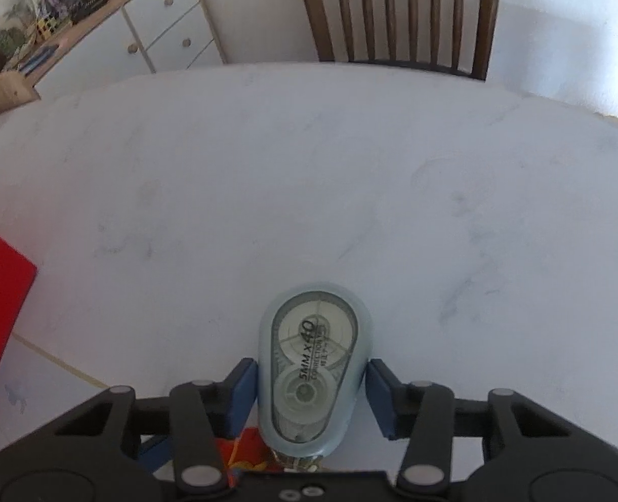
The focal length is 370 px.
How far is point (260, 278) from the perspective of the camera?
0.21 meters

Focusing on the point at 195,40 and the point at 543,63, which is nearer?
the point at 543,63

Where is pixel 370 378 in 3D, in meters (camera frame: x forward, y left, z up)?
(0.126, -0.022, -0.044)

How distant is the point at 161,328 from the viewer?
0.20 m

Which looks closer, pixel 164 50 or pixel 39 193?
pixel 39 193

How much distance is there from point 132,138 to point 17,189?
17.3 centimetres

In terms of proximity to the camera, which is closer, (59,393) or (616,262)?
(616,262)

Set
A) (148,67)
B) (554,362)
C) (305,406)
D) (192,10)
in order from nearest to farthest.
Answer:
(305,406)
(554,362)
(148,67)
(192,10)

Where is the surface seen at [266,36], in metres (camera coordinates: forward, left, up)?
(0.964, 0.124, 0.625)

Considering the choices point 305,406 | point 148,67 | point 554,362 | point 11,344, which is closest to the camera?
point 305,406

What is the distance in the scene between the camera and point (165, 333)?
202mm

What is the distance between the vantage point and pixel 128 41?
676 mm

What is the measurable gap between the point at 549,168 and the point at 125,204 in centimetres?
31.0

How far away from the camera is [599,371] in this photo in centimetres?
14.5

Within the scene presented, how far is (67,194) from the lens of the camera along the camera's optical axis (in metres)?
0.29

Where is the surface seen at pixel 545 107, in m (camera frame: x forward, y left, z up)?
(0.245, -0.189, 0.120)

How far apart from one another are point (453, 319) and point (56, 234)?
30.7 cm

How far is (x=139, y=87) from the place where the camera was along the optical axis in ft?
1.21

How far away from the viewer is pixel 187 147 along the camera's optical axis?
285 millimetres

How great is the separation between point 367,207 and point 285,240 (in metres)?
0.05

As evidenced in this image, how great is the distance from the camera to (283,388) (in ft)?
0.42

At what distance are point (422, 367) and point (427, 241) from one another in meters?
0.07

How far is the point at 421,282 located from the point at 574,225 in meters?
0.11
